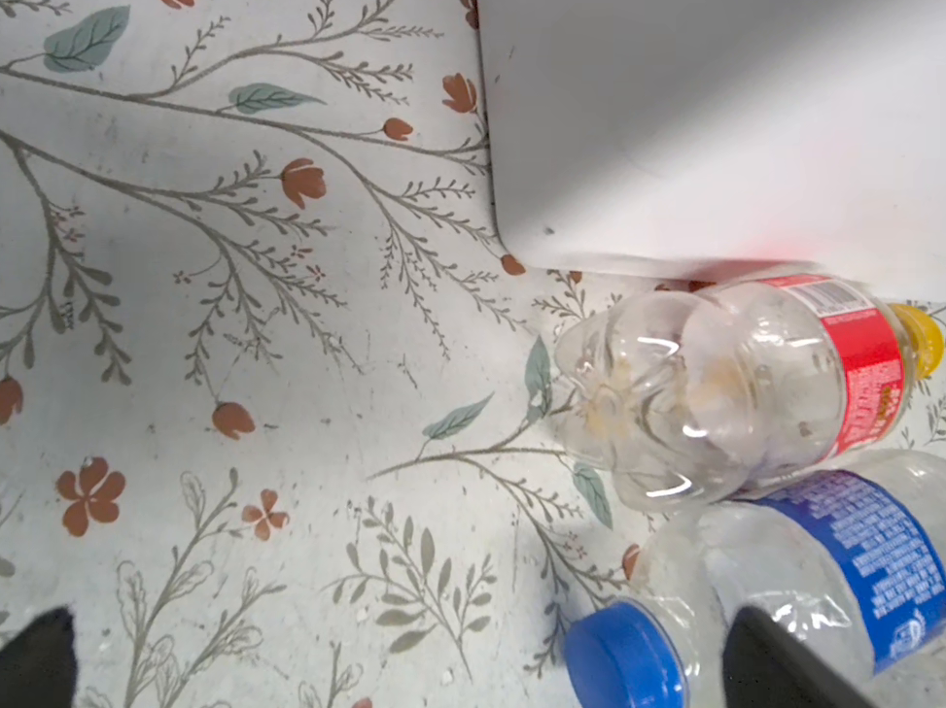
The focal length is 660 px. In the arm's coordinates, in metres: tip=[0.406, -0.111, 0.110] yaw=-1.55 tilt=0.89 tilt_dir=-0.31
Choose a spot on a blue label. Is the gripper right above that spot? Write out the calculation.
Blue label: at (846, 511)
Going straight down, the gripper lands at: (259, 602)
Gap right in the picture ~ 0.172 m
Gap up in the picture ~ 0.021 m
Picture right, in the arm's axes = (cos(yaw), sin(yaw)) = (cos(-1.55), sin(-1.55)) = (0.021, -1.000)
Picture up, in the arm's axes = (-sin(yaw), cos(yaw)) = (1.000, 0.021)
Move = gap right * picture right + gap up * picture up = 0.172 * (0.021, -1.000) + 0.021 * (1.000, 0.021) = (0.025, -0.172) m
Goal = tip + move = (0.406, -0.111) + (0.025, -0.172) = (0.431, -0.283) m
Distance to move = sqrt(0.025**2 + (-0.172)**2) = 0.174 m
Lined up (within 0.02 m)? 0.174 >= 0.02, so no
